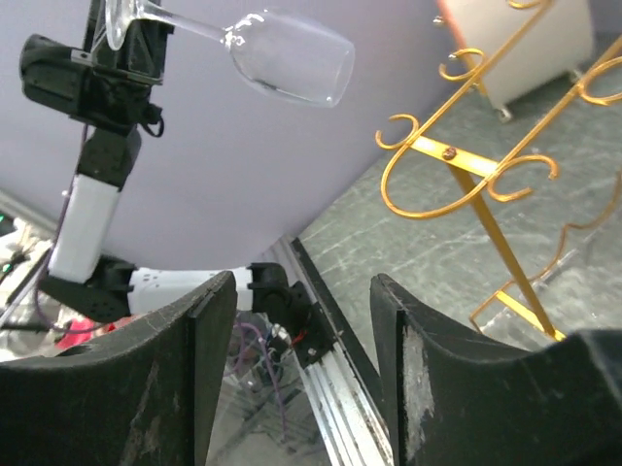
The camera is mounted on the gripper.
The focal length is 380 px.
deeper of the surface at column 400, row 238 and the surface at column 180, row 417 = the surface at column 400, row 238
range to the surface at column 134, row 51 = 35.0 centimetres
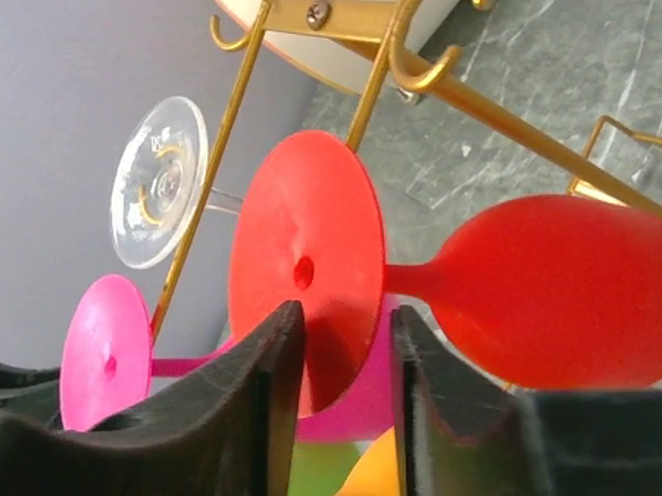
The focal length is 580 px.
deeper of the surface at column 325, row 248 and the surface at column 552, row 64 = the surface at column 552, row 64
range to the surface at column 650, row 131 = 42.4 centimetres
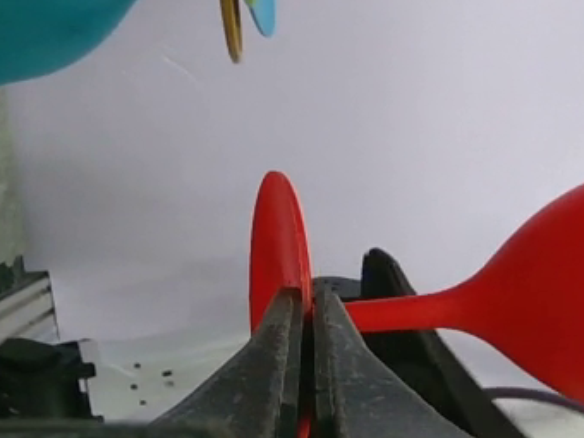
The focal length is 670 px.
deeper of the surface at column 450, row 375 and the surface at column 42, row 273 = the surface at column 42, row 273
range to the surface at column 66, row 301 = 88.4 centimetres
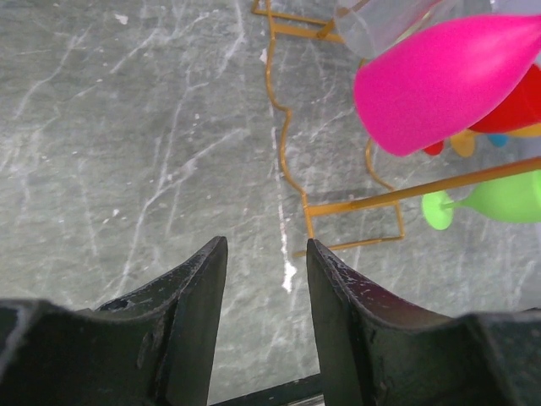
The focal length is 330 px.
deeper of the surface at column 260, row 268 and the surface at column 418, row 275 = the surface at column 418, row 275
range to the surface at column 459, row 96 = 21.0 centimetres
